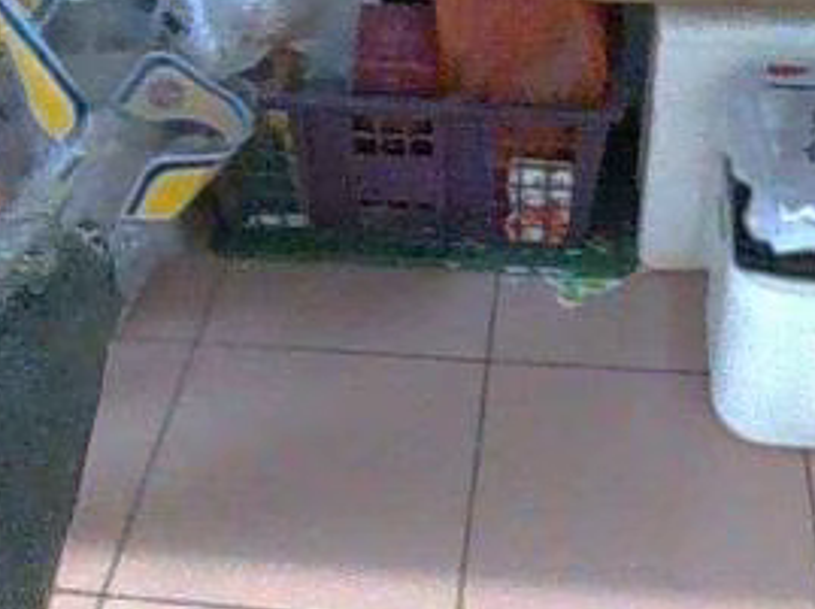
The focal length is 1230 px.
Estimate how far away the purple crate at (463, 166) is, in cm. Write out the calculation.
Actual size ≈ 27.7 cm
Edge pixels: (299, 170), (602, 164)
Size in pixels = sqrt((602 - 299)^2 + (170 - 164)^2) = 303 px
Depth = focal length * actual size / size in pixels = 1230 * 27.7 / 303 = 112.4 cm
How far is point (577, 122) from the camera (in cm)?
106.0
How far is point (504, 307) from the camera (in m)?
1.103
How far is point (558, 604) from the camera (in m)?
0.889
